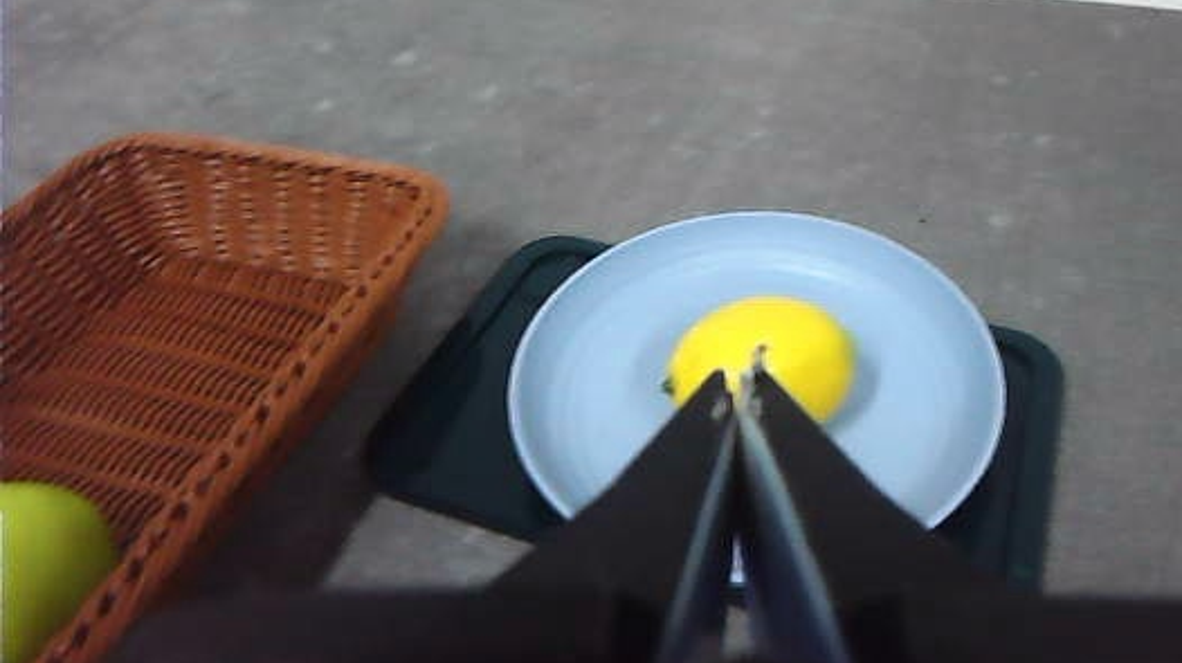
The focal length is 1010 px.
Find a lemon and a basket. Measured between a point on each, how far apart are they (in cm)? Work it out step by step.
Lemon: at (805, 349), depth: about 38.8 cm
Basket: at (203, 284), depth: about 49.7 cm
Offset across the image: about 28.7 cm
Depth offset = 49.7 - 38.8 = 10.9 cm
Distance = sqrt(offset across the image^2 + depth offset^2) = sqrt(28.7^2 + 10.9^2) = 30.7 cm
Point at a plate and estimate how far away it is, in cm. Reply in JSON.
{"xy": [922, 416], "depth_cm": 41.7}
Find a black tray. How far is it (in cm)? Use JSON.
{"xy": [441, 452], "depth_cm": 41.7}
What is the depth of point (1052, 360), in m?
0.446
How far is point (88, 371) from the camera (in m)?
0.454
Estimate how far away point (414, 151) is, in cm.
60.5
